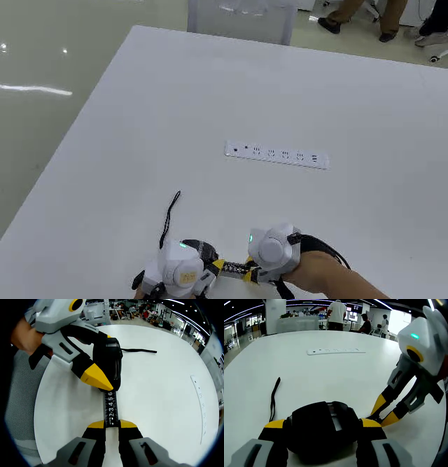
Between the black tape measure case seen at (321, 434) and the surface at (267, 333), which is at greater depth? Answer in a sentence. Of the pair the black tape measure case seen at (321, 434) and the surface at (267, 333), the one farther out is the surface at (267, 333).
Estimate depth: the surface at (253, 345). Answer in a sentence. The estimated depth of the surface at (253, 345) from the camera is 418 millimeters.
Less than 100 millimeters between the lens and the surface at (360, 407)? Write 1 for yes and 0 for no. 0
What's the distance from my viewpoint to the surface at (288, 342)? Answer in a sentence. The camera sees the surface at (288, 342) at a depth of 452 millimeters.
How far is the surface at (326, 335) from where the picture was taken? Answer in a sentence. From the viewpoint of this photo, the surface at (326, 335) is 660 millimeters away.
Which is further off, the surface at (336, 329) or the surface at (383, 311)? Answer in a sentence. Of the surface at (336, 329) and the surface at (383, 311), the more remote from the camera is the surface at (383, 311).
